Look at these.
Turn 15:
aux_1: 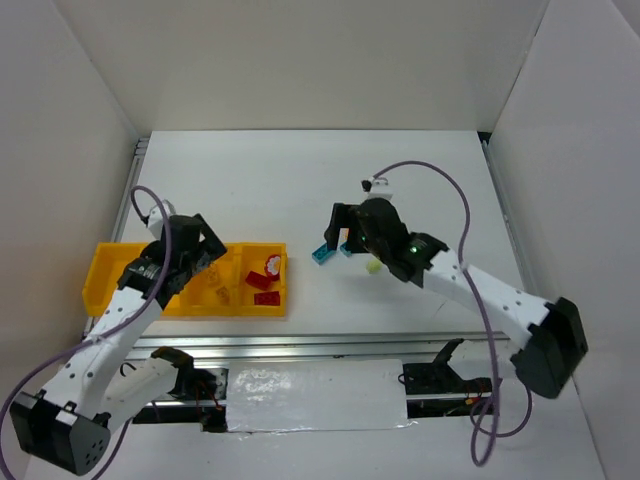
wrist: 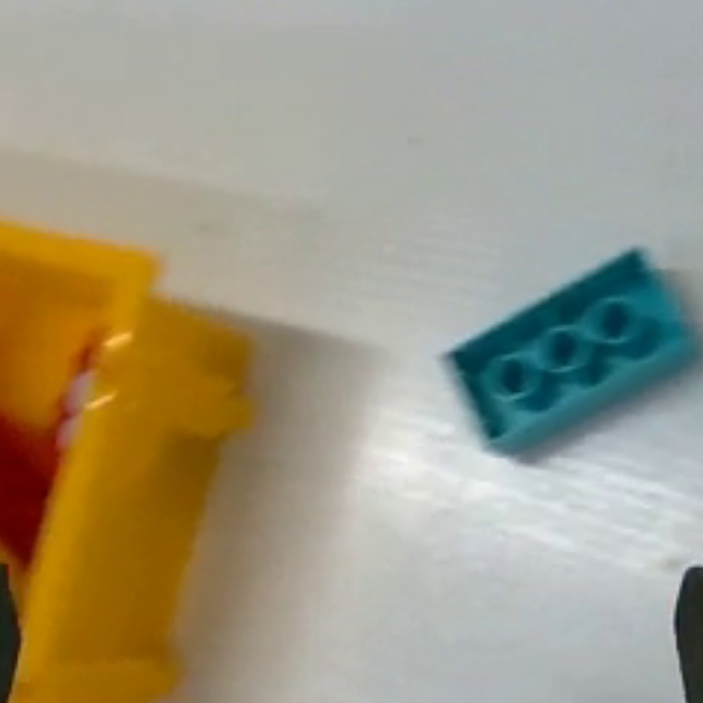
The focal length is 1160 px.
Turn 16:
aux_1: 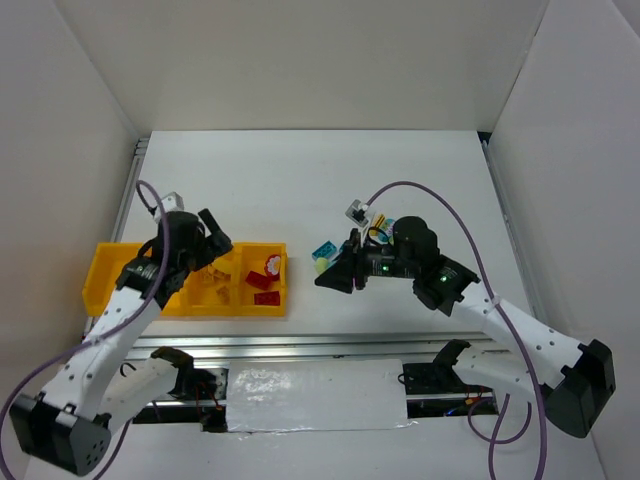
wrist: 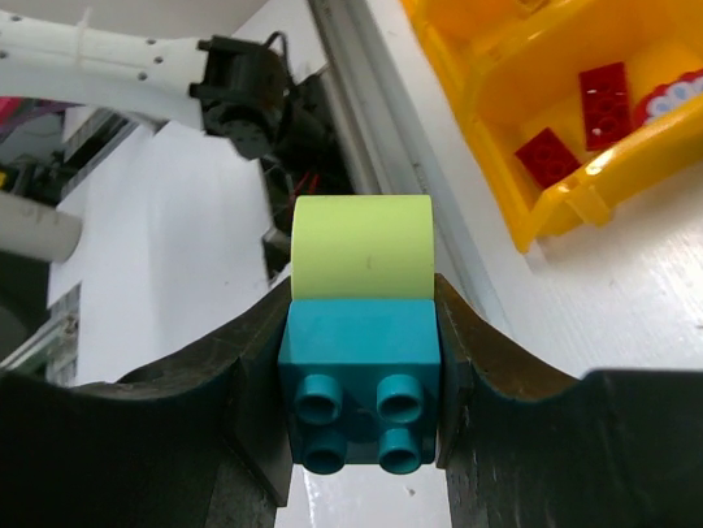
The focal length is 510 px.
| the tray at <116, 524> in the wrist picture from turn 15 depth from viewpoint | 329 mm |
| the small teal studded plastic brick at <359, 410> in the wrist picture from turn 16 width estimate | 30 mm |
